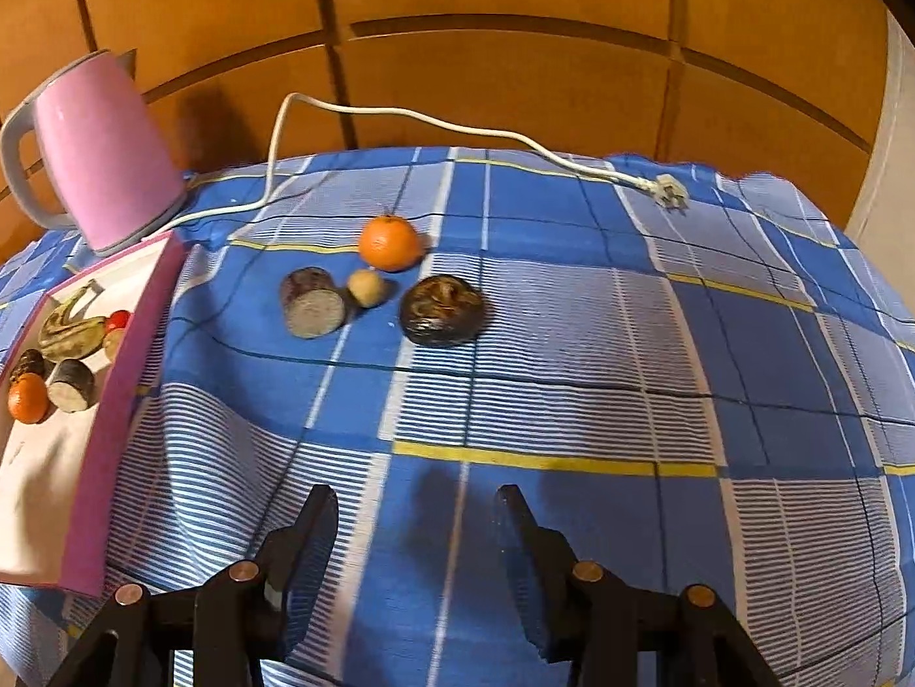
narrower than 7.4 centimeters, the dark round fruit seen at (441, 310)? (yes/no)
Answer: yes
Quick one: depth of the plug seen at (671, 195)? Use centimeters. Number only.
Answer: 29.1
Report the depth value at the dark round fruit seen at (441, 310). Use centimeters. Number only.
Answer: 20.6
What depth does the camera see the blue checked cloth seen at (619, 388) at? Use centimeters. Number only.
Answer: 19.1
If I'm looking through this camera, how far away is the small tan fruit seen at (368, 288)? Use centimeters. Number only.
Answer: 23.3
